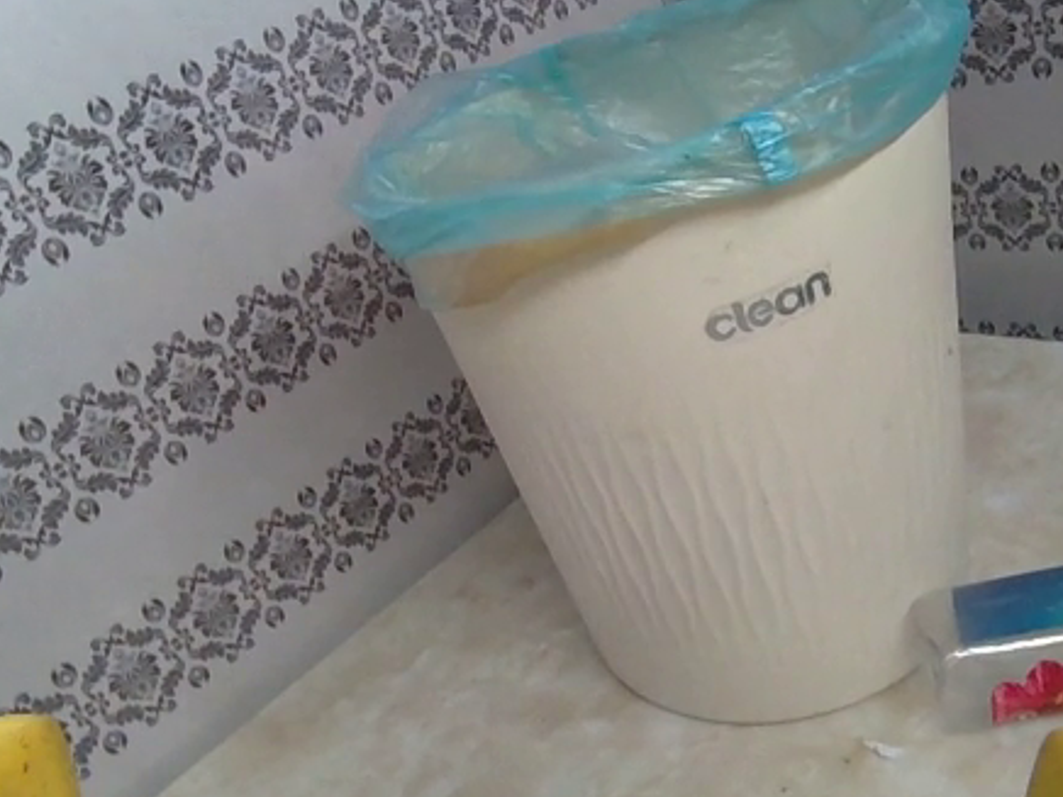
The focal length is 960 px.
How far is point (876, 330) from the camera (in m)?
0.38
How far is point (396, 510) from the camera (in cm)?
69.4
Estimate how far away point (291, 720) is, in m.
0.61
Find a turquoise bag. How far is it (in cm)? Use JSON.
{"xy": [681, 98], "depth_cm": 52.7}
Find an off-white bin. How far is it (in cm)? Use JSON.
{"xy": [754, 464], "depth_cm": 39.2}
